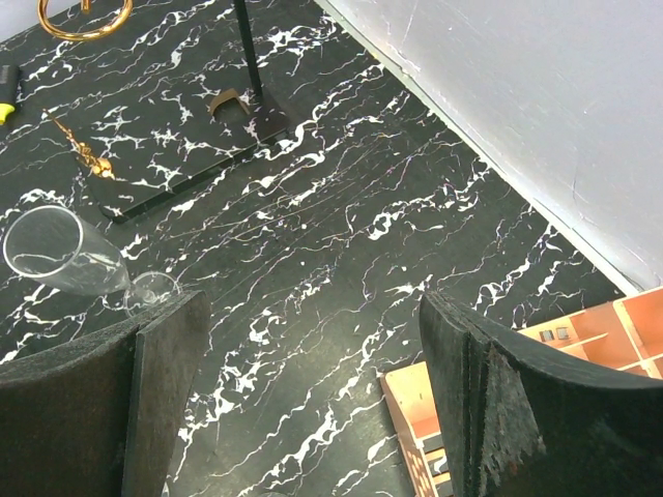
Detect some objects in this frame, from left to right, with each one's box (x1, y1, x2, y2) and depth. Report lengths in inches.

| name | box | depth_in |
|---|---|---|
| clear wine glass | [3, 205, 179, 316] | 12.2 |
| gold ornament | [44, 109, 115, 179] | 19.9 |
| black metal stand | [75, 0, 290, 222] | 21.3 |
| brown curved piece | [208, 88, 251, 116] | 21.8 |
| orange wooden tray | [380, 287, 663, 497] | 16.0 |

